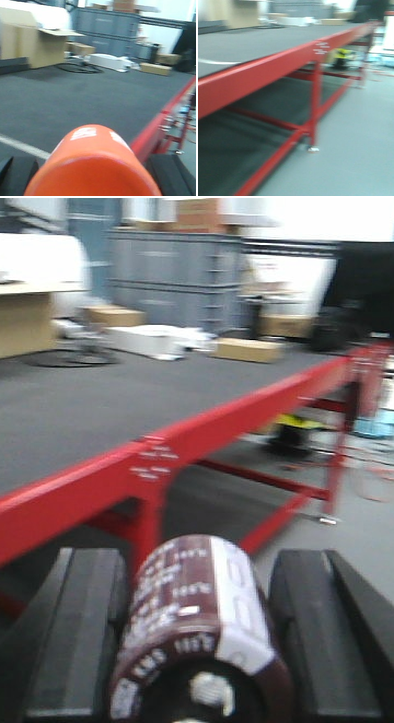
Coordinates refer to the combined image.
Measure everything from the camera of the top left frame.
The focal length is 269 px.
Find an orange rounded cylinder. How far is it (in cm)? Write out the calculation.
Location: (94, 178)
Edges: (31, 181), (154, 181)
Apparent span = 154 - 31 = 123 px
Physical span ~ 4.1 cm
Distance = focal length * physical span / apparent span = 269 * 4.1 / 123 = 9.0 cm
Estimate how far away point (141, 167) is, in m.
0.090
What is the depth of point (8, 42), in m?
1.625
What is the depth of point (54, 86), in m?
1.400
